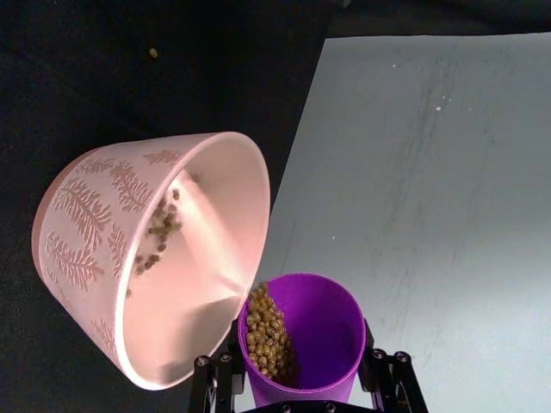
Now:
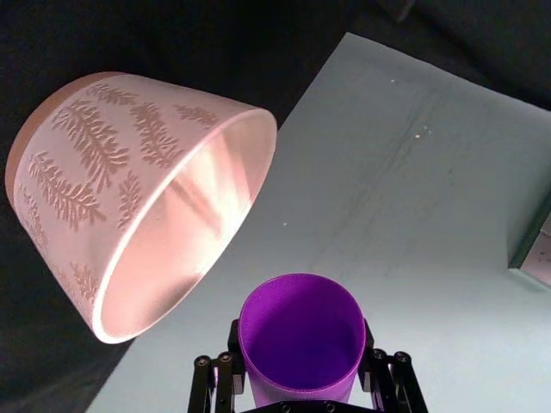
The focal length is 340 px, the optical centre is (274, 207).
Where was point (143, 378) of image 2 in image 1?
out of view
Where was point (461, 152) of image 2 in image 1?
[491, 108]
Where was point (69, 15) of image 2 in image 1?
[43, 114]
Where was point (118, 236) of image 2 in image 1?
[116, 283]
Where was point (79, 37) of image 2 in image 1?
[58, 128]
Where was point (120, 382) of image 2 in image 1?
out of view
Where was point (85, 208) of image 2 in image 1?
[88, 268]
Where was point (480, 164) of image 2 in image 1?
[517, 112]
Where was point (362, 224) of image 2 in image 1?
[411, 215]
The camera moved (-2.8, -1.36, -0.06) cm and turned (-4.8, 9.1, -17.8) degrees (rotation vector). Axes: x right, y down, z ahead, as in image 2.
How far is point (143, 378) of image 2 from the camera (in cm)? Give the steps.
Same point in image 1: out of view, so can't triangulate
Depth by eye ≈ 71.8 cm
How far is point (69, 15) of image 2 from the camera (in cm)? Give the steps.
Same point in image 1: (43, 114)
Lens distortion: small
Corrected for the turn = (43, 114) rotated by (4.8, -9.1, 17.8) degrees = (-3, -19)
Shift in x = -3 - 69 = -72 px
Pixels from centre = -3 - 274 = -277 px
Depth = (focal length · move right - pixels from centre · move ahead) / shift = (340 · (-2.8) - (-277) · (-0.06)) / (-72) = (-952 - 16.62) / (-72) = -968.62 / (-72) = 13.5 cm
